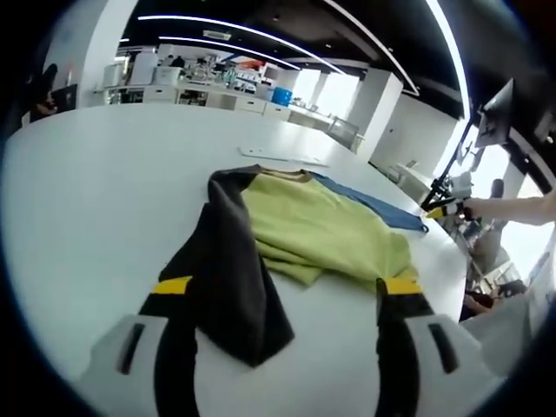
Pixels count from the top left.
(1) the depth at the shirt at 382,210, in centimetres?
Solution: It's about 43.4 centimetres away.
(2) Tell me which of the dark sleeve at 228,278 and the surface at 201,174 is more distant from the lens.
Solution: The farther one is the surface at 201,174.
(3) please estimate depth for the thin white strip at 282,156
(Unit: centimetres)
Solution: Approximately 49.6 centimetres.
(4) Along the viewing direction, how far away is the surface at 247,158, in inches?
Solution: It's roughly 16.2 inches from the lens.
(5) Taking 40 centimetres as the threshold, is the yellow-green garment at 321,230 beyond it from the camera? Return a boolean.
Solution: False
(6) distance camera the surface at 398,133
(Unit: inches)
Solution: 160.6 inches or so.
